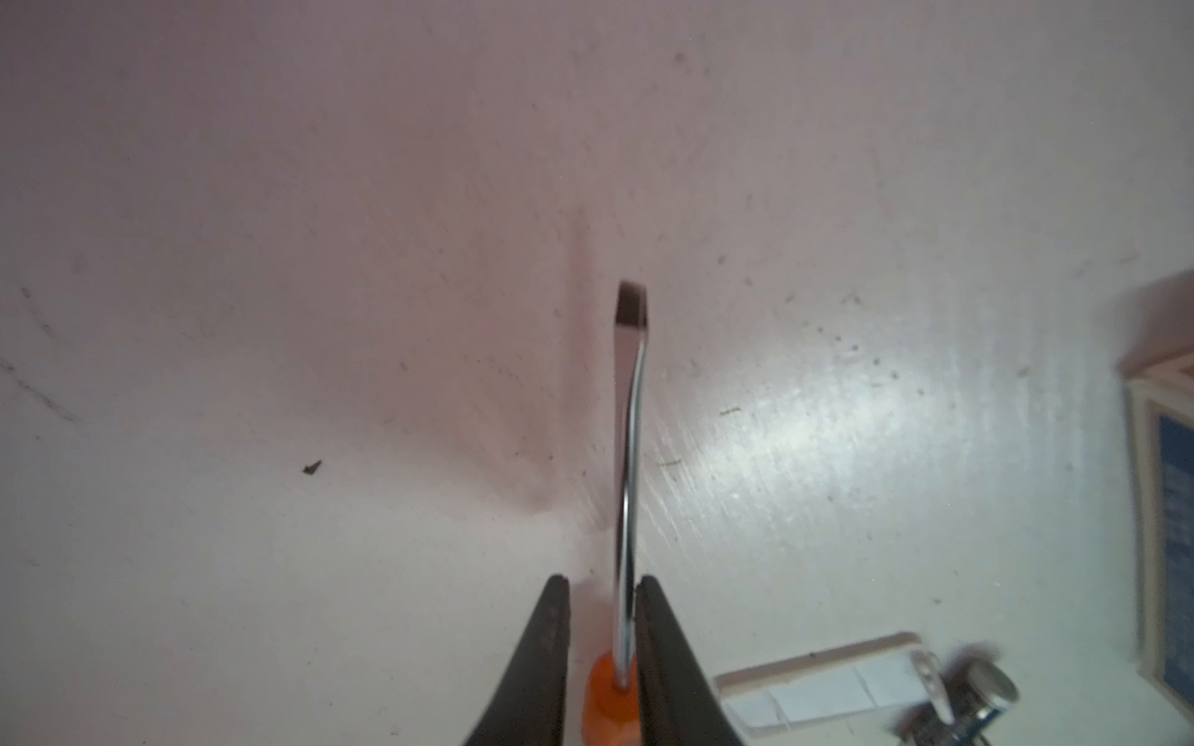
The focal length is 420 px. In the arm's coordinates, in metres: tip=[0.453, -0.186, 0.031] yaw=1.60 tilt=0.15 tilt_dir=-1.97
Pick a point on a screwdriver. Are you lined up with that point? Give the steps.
Screwdriver: pixel (629, 452)
Where the gripper would land: (605, 542)
Offset right in the image ≈ 0.006 m
Offset up in the image ≈ 0.028 m
Image right, in the arm's axes = (cos(yaw), sin(yaw)) = (cos(1.60), sin(1.60)) = (-0.029, 1.000)
Image up, in the arm's axes = (-sin(yaw), cos(yaw)) = (-1.000, -0.029)
Move = offset right × image right + offset up × image up = 0.006 × (-0.029, 1.000) + 0.028 × (-1.000, -0.029) = (-0.028, 0.005) m
Goal = tip + move = (0.453, -0.186) + (-0.028, 0.005) = (0.425, -0.181) m
Distance to move = √((-0.028)² + 0.005²) = 0.028 m
Lined up (within 0.02 m)? 0.028 ≥ 0.02, so no
